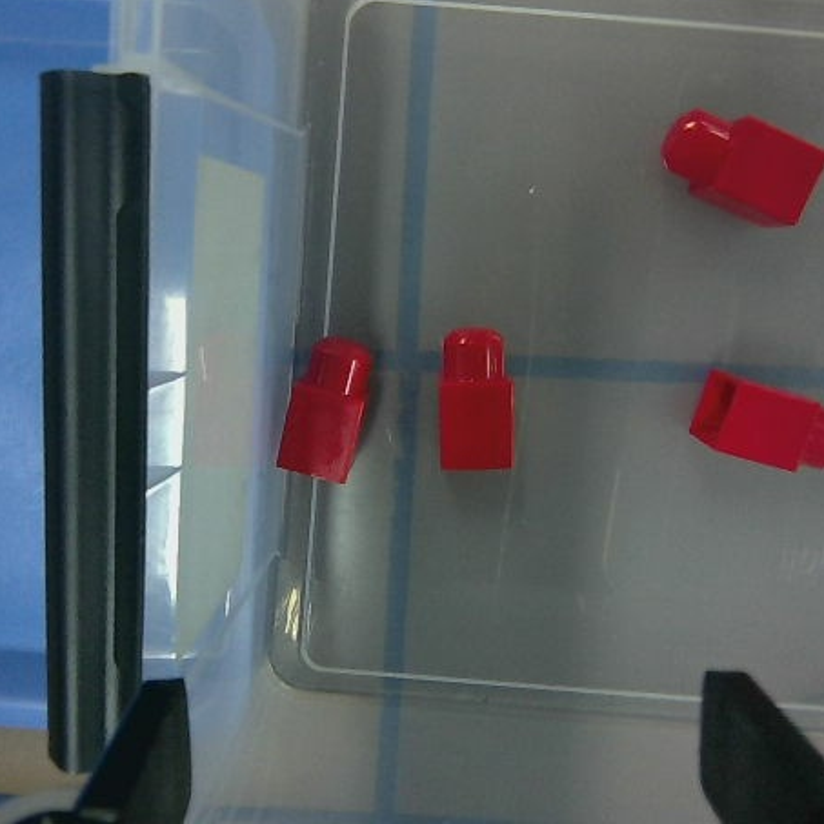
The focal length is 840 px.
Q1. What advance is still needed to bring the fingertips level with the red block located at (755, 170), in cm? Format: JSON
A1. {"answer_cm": 18.7}

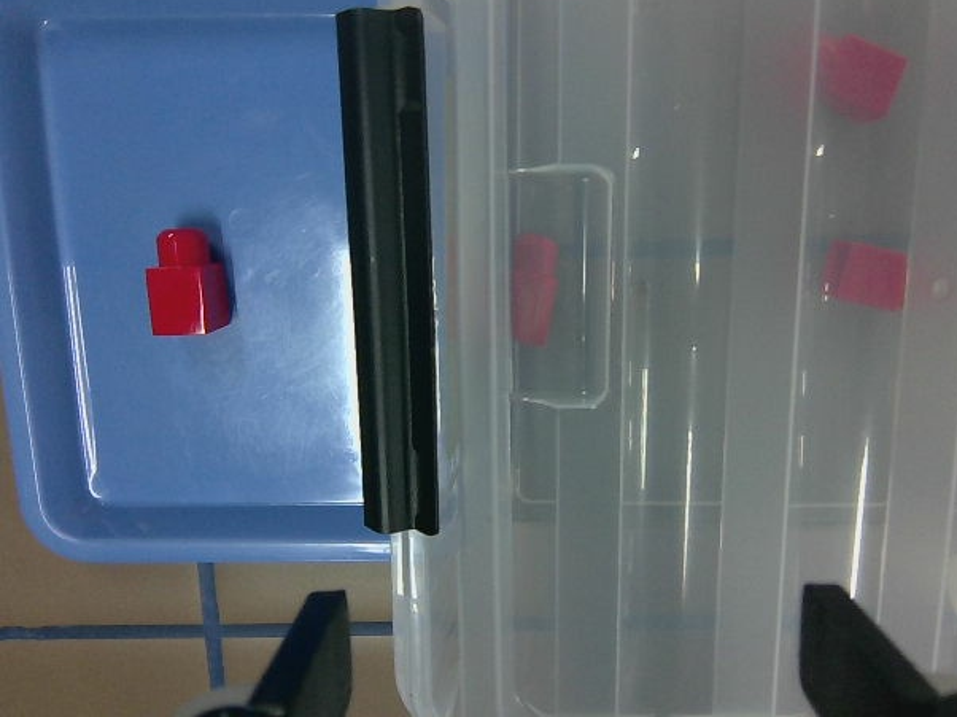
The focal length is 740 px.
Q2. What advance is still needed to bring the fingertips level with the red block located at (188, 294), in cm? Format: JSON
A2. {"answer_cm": 24.2}

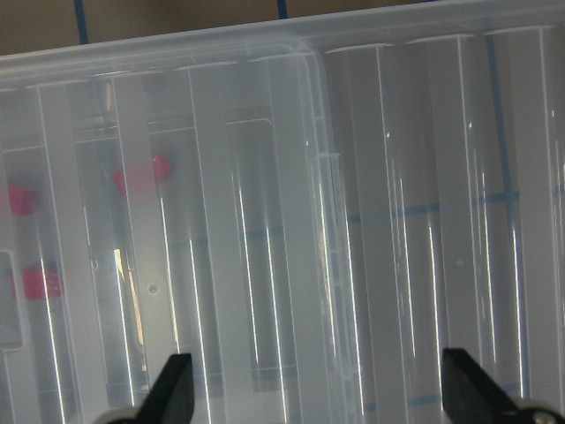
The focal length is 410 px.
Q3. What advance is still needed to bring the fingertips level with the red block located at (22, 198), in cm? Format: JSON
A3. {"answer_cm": 26.3}

